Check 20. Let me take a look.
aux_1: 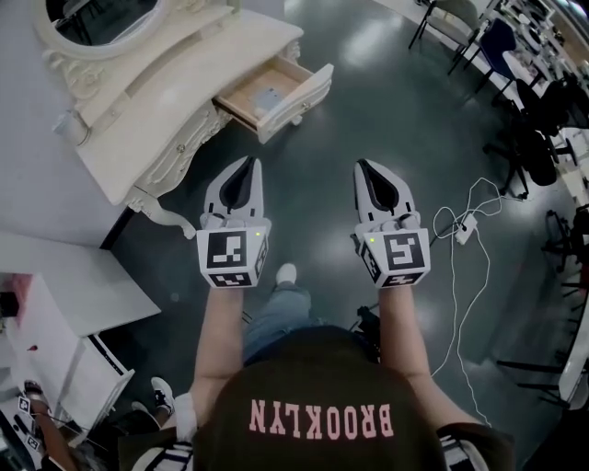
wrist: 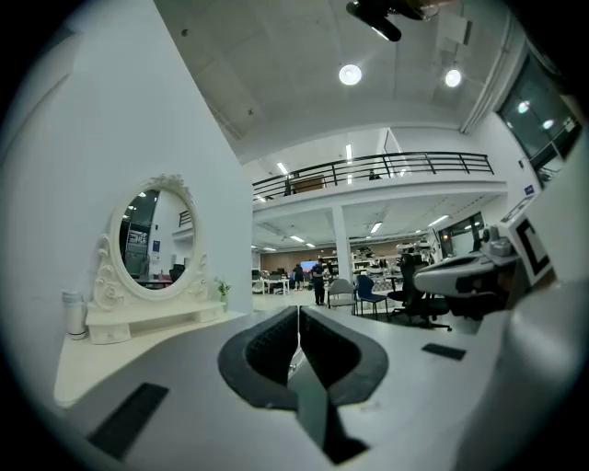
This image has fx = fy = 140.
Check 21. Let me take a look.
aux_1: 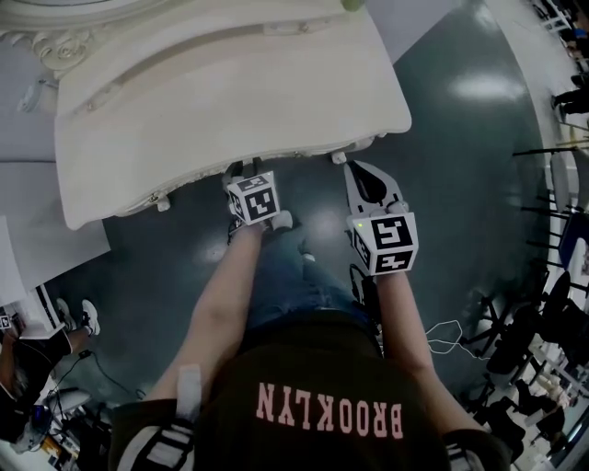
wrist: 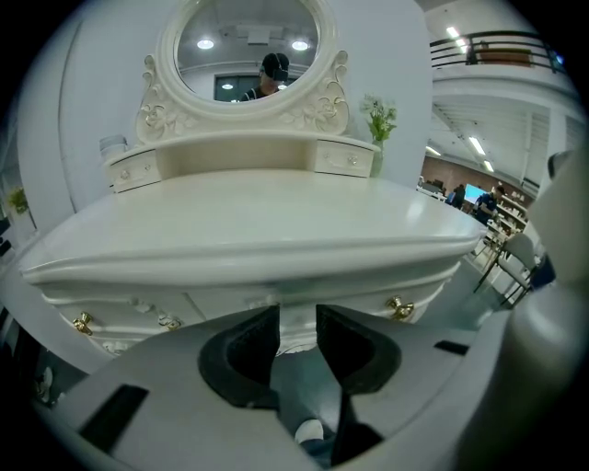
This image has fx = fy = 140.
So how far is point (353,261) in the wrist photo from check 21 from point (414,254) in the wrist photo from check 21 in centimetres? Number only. 5
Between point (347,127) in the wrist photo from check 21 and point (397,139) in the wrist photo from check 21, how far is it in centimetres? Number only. 28
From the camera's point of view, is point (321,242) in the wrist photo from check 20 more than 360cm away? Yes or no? Yes.
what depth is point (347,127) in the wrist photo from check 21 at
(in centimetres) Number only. 36
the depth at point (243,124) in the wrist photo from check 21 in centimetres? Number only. 30
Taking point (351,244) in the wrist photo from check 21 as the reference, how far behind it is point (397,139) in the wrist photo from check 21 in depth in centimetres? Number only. 37
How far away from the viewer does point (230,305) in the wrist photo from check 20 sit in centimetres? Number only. 99
